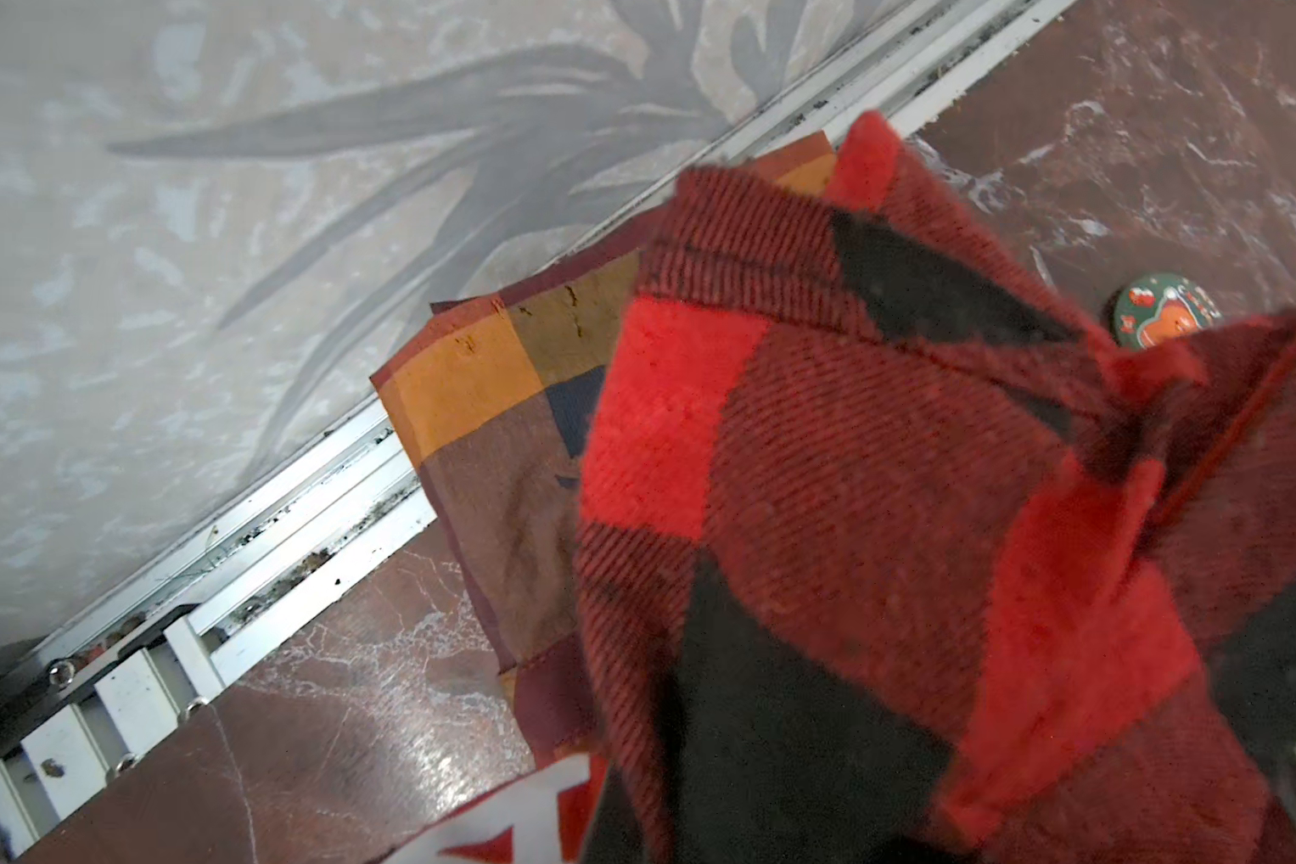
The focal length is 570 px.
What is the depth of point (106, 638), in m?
0.25
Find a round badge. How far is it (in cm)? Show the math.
Pixel: (1162, 309)
Edges: (1113, 322), (1204, 292)
Span in the image = sqrt((1204 - 1113)^2 + (322 - 292)^2) = 96 px
Real span: about 4.4 cm
Distance = focal length * real span / span in the image = 570 * 4.4 / 96 = 26.1 cm
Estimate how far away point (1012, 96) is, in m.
0.29
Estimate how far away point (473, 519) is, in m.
0.20
